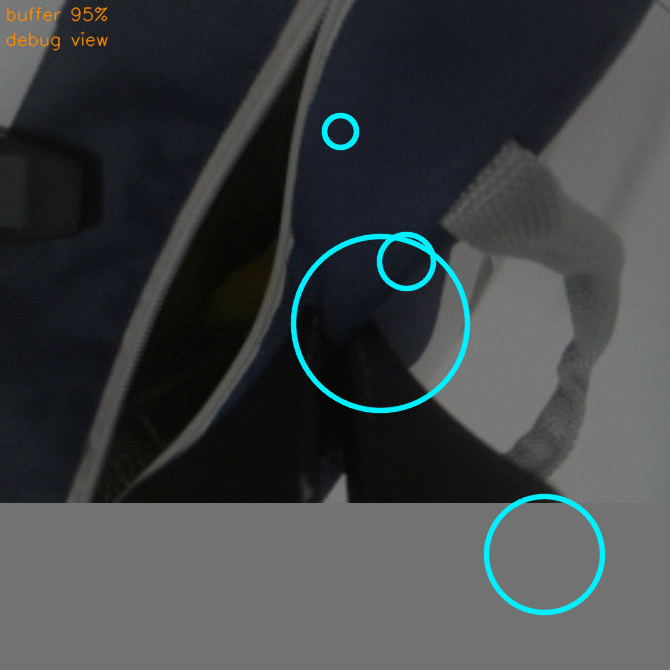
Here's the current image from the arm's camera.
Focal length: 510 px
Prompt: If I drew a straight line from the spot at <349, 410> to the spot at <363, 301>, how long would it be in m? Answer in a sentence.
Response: A string stretched from the spot at <349, 410> to the spot at <363, 301> would measure 0.024 metres.

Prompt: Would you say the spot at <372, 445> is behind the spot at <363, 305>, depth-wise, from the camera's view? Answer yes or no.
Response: no

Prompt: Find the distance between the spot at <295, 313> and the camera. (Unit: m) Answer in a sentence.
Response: The spot at <295, 313> appears at a camera distance of 0.125 metres.

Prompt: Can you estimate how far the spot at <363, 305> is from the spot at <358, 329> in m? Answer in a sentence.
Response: From the spot at <358, 329> to the spot at <363, 305> it is 0.006 metres.

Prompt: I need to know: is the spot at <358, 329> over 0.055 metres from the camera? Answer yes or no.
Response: yes

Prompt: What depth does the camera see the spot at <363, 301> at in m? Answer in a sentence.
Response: In this image, the depth of the spot at <363, 301> is roughly 0.107 metres.

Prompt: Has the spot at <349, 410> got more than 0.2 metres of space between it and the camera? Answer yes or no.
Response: no

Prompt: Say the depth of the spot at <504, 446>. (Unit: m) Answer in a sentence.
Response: As far as I can tell, the spot at <504, 446> is 0.322 metres from the camera.

